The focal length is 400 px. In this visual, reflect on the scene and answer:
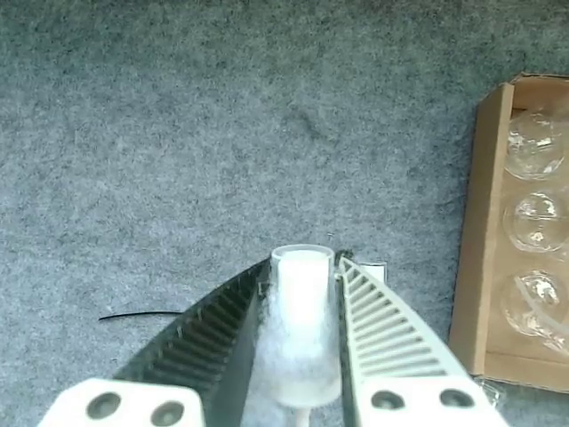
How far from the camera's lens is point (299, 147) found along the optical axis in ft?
0.83

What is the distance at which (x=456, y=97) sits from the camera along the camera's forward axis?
0.24m

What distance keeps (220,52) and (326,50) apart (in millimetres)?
67

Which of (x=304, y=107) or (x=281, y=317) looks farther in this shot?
(x=304, y=107)

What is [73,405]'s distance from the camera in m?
0.07

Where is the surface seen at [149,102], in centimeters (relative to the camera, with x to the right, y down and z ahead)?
(-8.7, -7.1, 26.1)

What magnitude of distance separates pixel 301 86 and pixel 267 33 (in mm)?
40

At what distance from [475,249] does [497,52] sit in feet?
0.39

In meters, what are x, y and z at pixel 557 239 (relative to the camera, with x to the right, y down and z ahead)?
(0.161, 0.016, 0.237)

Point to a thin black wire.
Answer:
(134, 314)

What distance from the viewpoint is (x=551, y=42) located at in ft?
0.78

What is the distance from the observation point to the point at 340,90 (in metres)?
0.25

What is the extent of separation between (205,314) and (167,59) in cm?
20.4

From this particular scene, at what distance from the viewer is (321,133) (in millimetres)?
251

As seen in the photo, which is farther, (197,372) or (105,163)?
(105,163)

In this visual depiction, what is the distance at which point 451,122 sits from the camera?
0.24 meters

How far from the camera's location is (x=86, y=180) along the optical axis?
26.6 centimetres

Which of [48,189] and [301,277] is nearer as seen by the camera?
[301,277]

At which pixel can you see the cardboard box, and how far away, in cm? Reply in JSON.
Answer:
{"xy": [484, 231], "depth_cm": 20.7}
